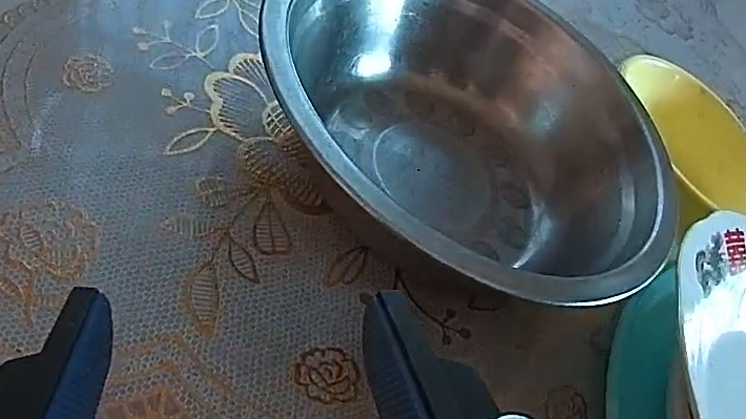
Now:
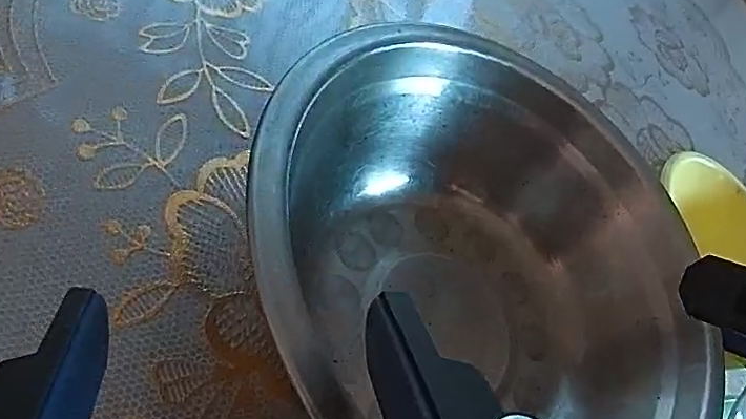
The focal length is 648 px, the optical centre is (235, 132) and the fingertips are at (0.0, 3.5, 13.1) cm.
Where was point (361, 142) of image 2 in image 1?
[351, 33]
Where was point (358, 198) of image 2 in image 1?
[353, 78]
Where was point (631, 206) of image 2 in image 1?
[592, 87]
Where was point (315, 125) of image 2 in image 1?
[305, 15]
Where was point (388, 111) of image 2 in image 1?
[368, 10]
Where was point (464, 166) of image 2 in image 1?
[442, 57]
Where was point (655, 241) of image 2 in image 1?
[613, 110]
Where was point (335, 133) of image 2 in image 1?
[325, 24]
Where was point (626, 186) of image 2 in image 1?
[585, 72]
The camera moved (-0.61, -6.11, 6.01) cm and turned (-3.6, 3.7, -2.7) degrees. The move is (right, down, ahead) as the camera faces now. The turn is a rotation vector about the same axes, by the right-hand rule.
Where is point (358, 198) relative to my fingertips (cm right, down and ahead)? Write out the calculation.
In image 1: (353, 78)
Lens distortion: small
Corrected for the turn = (353, 78) rotated by (3.6, -3.7, 2.7) degrees = (314, 42)
Shift in y = 42 − 198 = -156 px
Pixels from centre = 42 − 132 = -90 px
Depth = (focal length × move down − pixels from centre × move ahead) / shift = (648 × (-6.11) − (-90) × 6.01) / (-156) = (-3959.28 − (-540.9)) / (-156) = -3418.38 / (-156) = 21.9 cm
Right of the camera = (x − centre x) × depth / focal length = (358 − 235) × 21.9 / 648 = 4.2 cm
Down from the camera = (y − centre y) × depth / focal length = (198 − 132) × 21.9 / 648 = 2.2 cm
From the fingertips = (right, down, depth) − fingertips = (4.2, 2.2, 21.9) − (0.0, 3.5, 13.1) = (4.2, -1.3, 8.8) cm
Between the fingers? no
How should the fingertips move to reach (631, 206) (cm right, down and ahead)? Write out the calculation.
In image 1: (592, 87)
Lens distortion: too large to triangulate
Estimated depth ≈ 20.6 cm
Right of the camera ≈ 14.7 cm
Down from the camera ≈ 2.7 cm
From the fingertips = (right, down, depth) − fingertips = (14.7, 2.7, 20.6) − (0.0, 3.5, 13.1) = (14.7, -0.8, 7.5) cm
Between the fingers? no
